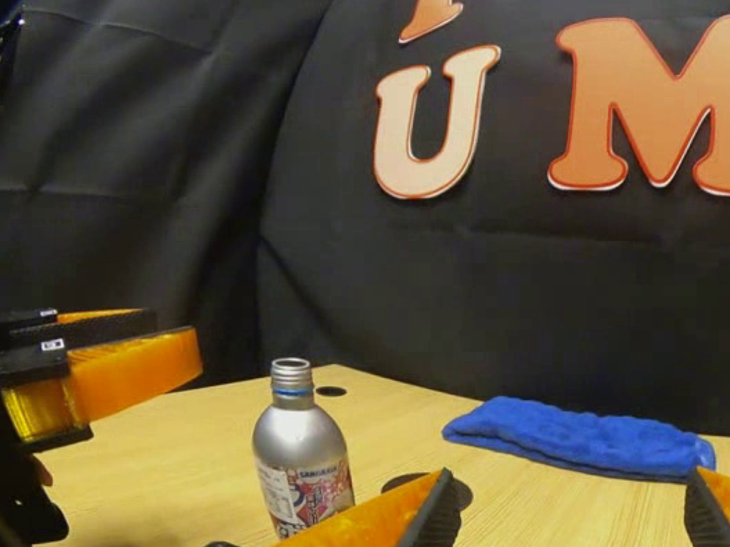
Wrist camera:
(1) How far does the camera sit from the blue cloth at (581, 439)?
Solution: approximately 18.5 inches
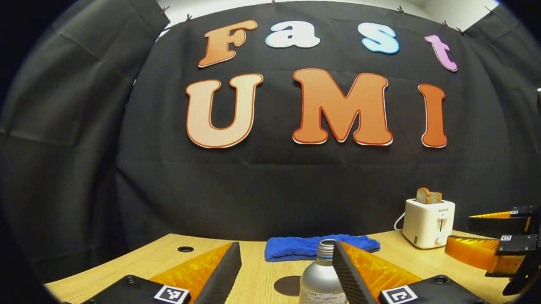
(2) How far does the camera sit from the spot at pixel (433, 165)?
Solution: approximately 22.6 inches
